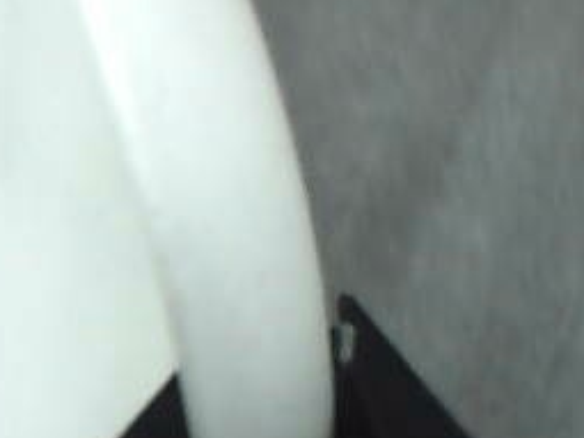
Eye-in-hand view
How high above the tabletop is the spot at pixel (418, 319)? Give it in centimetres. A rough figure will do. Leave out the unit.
0
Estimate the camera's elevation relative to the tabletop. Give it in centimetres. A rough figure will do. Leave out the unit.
23
